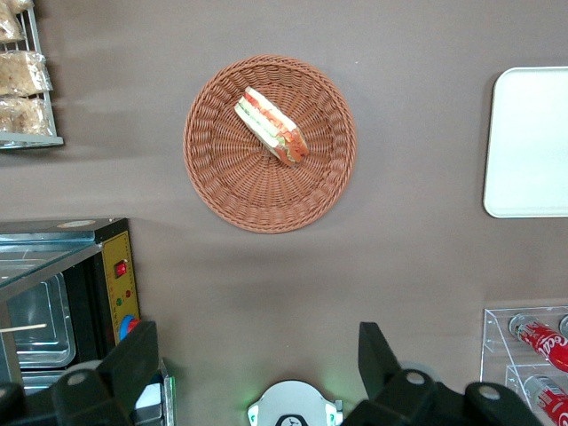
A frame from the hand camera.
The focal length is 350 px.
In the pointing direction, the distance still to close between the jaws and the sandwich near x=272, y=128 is 38.4 cm.
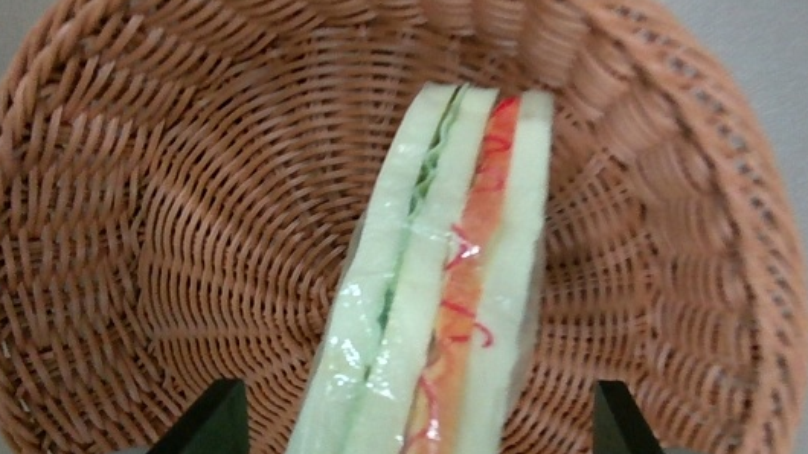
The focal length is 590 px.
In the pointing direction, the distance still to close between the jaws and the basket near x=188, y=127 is 8.4 cm.
